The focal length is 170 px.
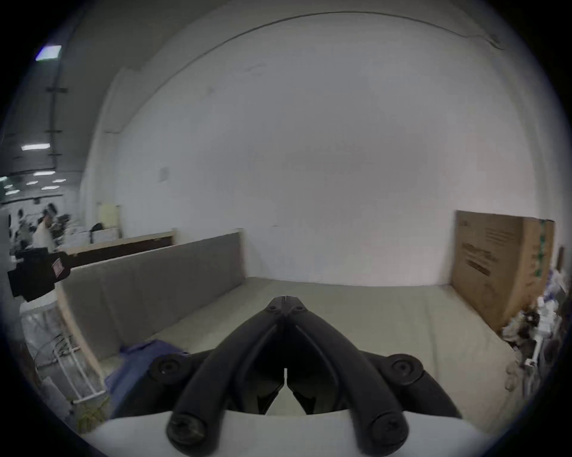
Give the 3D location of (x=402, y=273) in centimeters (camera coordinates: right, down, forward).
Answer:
(74.2, 28.4, 89.1)

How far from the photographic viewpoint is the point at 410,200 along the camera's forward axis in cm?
83.4

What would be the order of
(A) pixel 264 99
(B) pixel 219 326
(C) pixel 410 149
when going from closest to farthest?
(B) pixel 219 326
(C) pixel 410 149
(A) pixel 264 99

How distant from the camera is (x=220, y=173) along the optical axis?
4.189 feet

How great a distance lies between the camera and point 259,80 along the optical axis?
3.474 feet

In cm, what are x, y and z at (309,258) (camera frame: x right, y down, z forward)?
(15.4, 19.8, 110.4)

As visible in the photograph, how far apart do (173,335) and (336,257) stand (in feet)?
3.26

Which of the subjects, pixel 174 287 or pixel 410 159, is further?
pixel 410 159

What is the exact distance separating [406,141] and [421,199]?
1.240 feet

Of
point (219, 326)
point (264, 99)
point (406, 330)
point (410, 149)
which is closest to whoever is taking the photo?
point (406, 330)

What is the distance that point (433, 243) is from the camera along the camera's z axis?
79.8 cm

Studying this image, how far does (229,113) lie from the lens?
3.903 feet

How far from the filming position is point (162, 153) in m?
1.58

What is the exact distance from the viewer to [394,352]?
0.40 meters

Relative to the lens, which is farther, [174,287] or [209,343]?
[174,287]

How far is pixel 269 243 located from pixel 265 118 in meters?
0.94

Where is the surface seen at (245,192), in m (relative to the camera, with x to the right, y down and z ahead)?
(-0.296, -0.266, 1.213)

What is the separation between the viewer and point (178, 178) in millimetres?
1482

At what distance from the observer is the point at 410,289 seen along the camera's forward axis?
32.36 inches

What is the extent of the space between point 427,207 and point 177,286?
4.737ft

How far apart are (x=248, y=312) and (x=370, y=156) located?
111.5cm

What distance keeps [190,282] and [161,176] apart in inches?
63.10

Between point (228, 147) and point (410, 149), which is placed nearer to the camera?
point (410, 149)
